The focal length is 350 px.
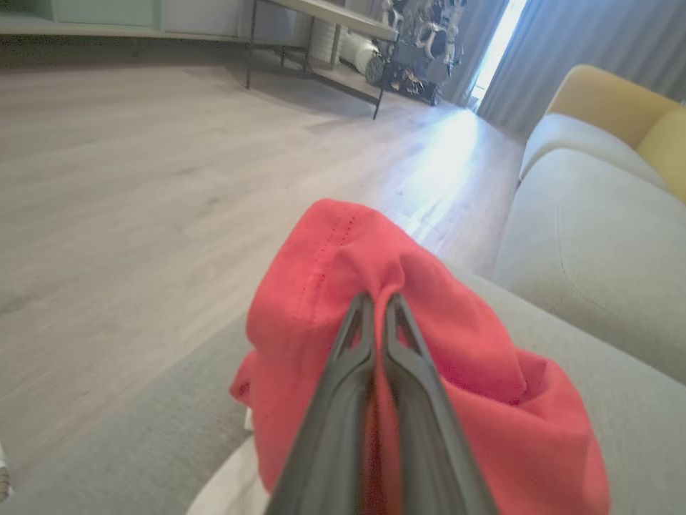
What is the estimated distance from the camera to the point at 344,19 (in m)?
1.643

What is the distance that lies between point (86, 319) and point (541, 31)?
3.637 m

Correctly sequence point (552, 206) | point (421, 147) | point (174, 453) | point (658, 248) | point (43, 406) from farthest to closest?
point (421, 147)
point (552, 206)
point (658, 248)
point (43, 406)
point (174, 453)

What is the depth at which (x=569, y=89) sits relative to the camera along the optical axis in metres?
2.265

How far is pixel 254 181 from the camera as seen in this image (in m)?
1.155

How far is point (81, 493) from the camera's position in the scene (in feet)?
0.526

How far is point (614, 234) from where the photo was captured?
23.75 inches

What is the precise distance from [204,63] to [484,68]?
2.426 m

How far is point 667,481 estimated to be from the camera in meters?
0.197

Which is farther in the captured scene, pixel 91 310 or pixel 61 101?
pixel 61 101

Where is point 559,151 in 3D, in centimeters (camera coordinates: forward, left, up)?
(120.4, -78.2, 38.5)

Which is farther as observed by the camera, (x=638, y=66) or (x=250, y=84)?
(x=638, y=66)

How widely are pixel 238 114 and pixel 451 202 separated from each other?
0.986 m

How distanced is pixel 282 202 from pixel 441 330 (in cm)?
102.3

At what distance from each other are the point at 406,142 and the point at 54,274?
164.8cm

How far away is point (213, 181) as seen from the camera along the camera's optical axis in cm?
109.1

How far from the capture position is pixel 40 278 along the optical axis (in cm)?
67.5

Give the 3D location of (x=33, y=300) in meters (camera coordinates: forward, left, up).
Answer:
(0.635, 0.537, -0.075)

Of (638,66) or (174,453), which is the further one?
(638,66)

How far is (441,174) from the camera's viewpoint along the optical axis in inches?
66.04

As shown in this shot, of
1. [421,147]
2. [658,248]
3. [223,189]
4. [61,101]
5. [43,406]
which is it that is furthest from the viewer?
[421,147]

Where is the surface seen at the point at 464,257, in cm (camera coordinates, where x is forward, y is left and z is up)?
(112.0, -40.1, -0.1)

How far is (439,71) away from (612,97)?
4.351 ft
